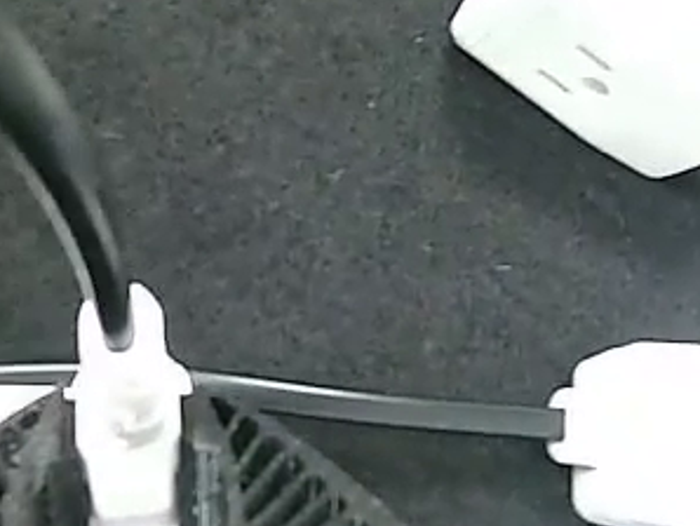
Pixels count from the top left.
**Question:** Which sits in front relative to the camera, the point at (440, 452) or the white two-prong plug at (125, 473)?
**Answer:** the white two-prong plug at (125, 473)

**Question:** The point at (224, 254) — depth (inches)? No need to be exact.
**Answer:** about 7 in

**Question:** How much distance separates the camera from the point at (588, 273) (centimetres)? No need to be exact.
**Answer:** about 19 cm

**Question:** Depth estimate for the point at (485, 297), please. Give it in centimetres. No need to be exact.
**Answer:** about 18 cm

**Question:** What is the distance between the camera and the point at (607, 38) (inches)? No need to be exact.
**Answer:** about 7 in

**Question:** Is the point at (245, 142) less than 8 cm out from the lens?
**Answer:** no

